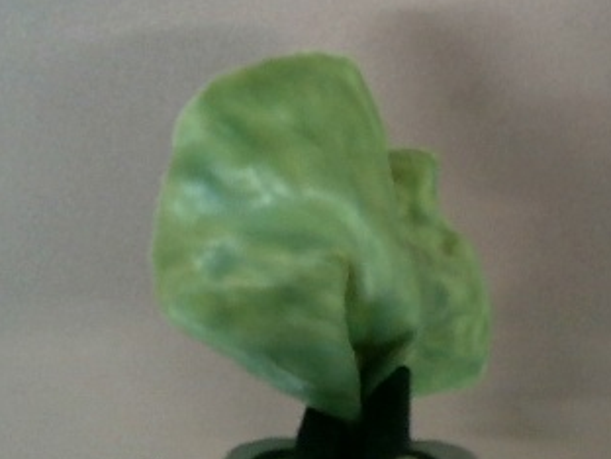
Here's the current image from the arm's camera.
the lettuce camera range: 14 centimeters
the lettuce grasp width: 6 centimeters
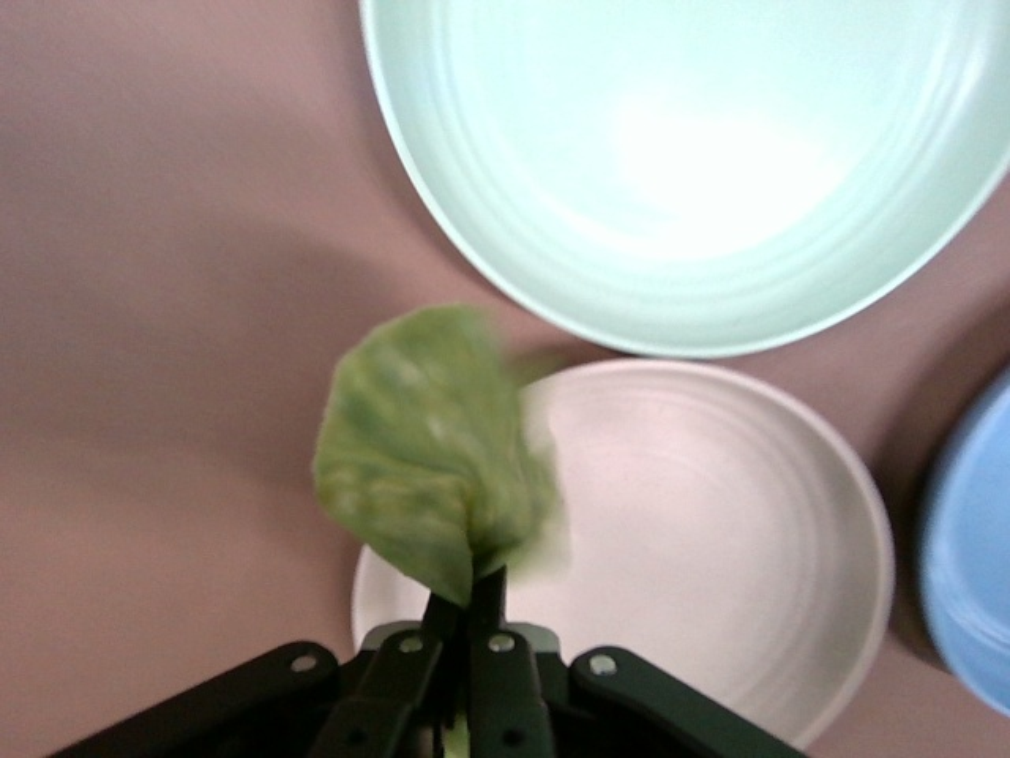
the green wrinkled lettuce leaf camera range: 14 centimeters
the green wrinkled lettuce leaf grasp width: 6 centimeters
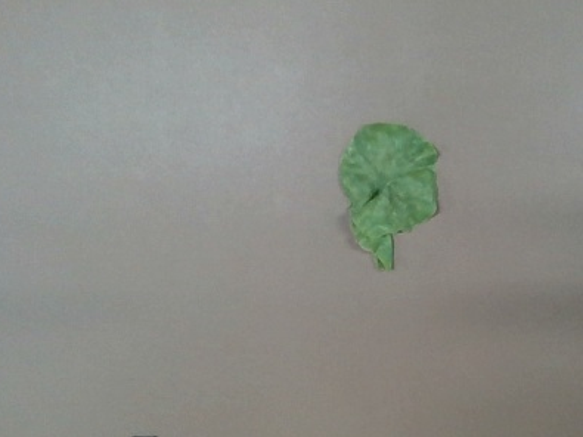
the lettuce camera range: 58 centimeters
